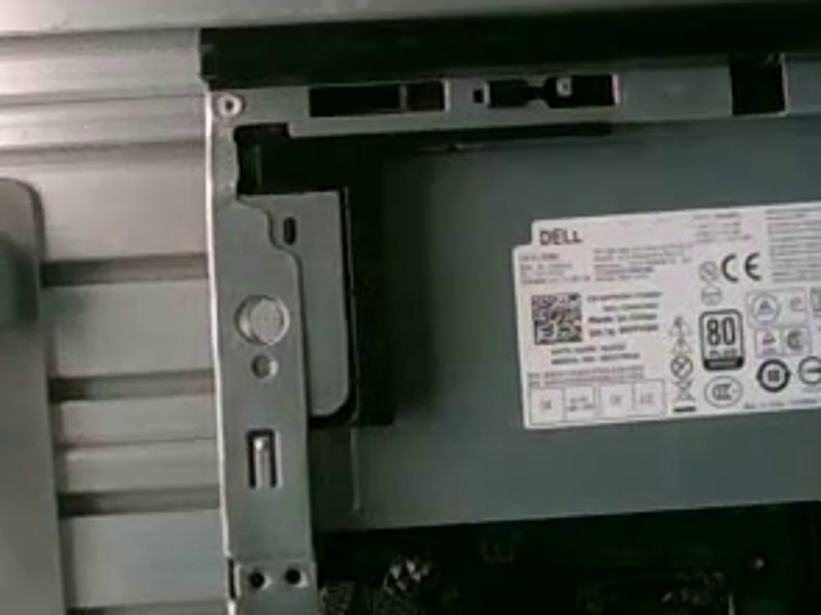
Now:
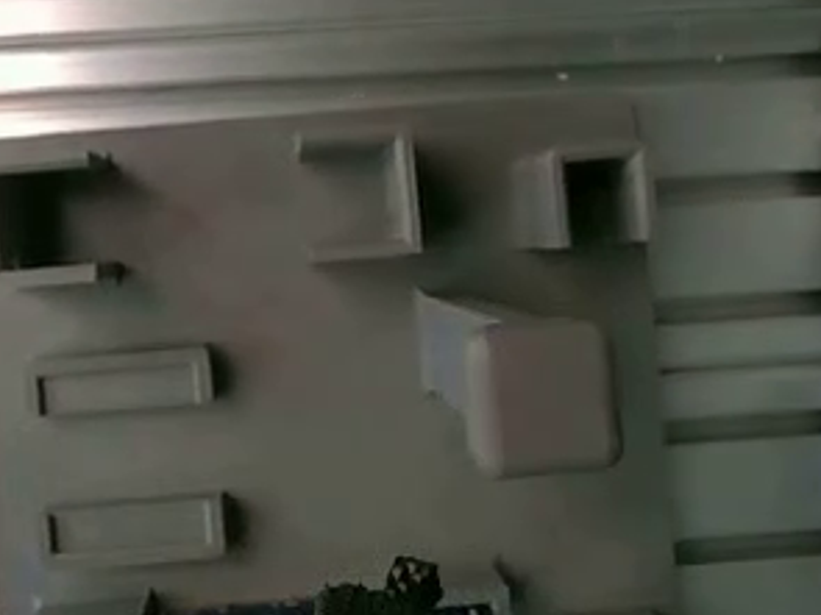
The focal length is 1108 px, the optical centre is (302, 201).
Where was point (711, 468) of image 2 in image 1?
[113, 540]
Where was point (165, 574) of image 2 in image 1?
out of view
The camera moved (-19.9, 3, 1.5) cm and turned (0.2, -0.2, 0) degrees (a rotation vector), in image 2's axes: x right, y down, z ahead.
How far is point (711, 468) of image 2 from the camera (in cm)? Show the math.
In image 1: (113, 540)
Lens distortion: small
Corrected for the turn = (113, 540) rotated by (-0.2, 0.2, 0) degrees = (117, 544)
Disparity in x = 117 - 711 = -594 px
Pixels from centre = 117 - 302 = -185 px
Depth = (focal length * move right - pixels from centre * move ahead) / disparity = (1108 * (-19.9) - (-185) * 1.5) / (-594) = (-22049.2 - (-277.5)) / (-594) = -21771.7 / (-594) = 36.7 cm
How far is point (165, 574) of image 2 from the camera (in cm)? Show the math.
In image 1: out of view, so can't triangulate
Estimated depth ~ 35.0 cm
